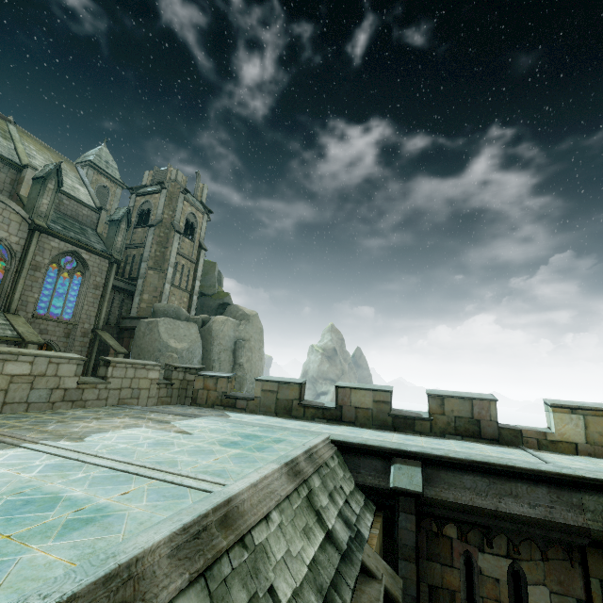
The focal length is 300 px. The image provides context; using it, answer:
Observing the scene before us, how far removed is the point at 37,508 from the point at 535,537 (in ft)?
31.2

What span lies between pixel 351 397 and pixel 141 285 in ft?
77.0

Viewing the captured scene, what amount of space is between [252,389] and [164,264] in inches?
601

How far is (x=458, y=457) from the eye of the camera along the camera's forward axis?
7586 millimetres

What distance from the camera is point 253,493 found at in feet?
14.4

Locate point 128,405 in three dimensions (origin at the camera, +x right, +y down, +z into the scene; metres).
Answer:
(-6.85, 4.12, 11.94)

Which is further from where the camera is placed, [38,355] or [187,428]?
[38,355]

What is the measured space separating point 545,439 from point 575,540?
13.5 ft

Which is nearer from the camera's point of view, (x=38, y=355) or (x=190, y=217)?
(x=38, y=355)

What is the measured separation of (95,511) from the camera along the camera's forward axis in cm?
335

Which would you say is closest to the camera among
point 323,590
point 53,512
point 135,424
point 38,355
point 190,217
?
point 53,512

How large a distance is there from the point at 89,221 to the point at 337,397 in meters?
27.7

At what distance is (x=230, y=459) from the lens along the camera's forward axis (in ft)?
18.9

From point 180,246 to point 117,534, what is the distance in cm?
3141

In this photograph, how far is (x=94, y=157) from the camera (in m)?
39.1

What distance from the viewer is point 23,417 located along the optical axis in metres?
8.07

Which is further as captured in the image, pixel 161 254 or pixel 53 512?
pixel 161 254

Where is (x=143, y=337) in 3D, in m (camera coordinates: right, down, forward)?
(-13.09, 3.01, 25.02)

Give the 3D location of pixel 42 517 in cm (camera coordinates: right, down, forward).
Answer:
(-268, 224, 312)

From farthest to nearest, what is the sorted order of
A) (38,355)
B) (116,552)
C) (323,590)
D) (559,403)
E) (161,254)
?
(161,254) → (559,403) → (38,355) → (323,590) → (116,552)

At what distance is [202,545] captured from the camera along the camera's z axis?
3.18 metres

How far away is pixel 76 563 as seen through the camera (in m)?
2.46

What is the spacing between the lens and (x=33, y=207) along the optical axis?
67.6ft
